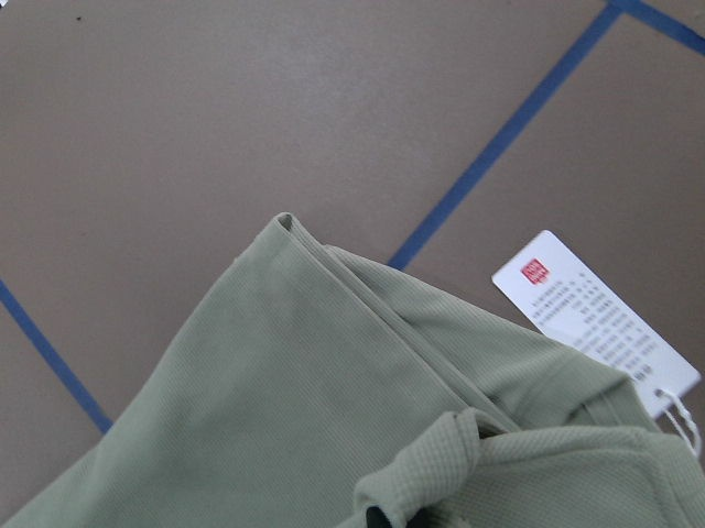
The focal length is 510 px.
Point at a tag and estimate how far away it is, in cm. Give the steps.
Pixel: (574, 308)
Opposite edges: (576, 348), (622, 300)
Size in pixels = √((622 − 576)² + (348 − 300)²) = 66 px
Actual size ≈ 3.2 cm
Distance = focal length × actual size / size in pixels = 510 × 3.2 / 66 = 24.7 cm
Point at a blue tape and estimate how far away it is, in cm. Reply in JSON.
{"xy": [42, 345], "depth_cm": 33.5}
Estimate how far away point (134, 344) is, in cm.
31.7
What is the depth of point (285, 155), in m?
0.31
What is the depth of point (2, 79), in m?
0.40
